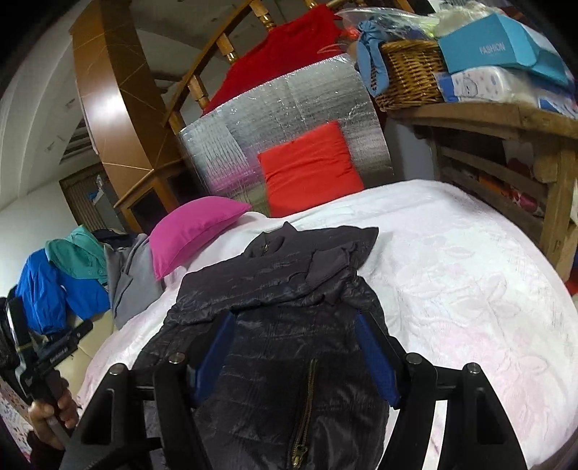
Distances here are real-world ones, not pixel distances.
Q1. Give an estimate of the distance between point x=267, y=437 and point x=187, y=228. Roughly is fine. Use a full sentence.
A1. Point x=187, y=228 lies at a distance from point x=267, y=437 of about 25 inches.

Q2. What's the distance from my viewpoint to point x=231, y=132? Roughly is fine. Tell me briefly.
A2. Looking through the camera, point x=231, y=132 is about 37 inches away.

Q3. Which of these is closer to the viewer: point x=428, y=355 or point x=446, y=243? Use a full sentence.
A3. Of point x=428, y=355 and point x=446, y=243, the lower depth value goes to point x=428, y=355.

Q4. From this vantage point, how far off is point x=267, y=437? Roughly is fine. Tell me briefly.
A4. The camera is separated from point x=267, y=437 by 7 inches.

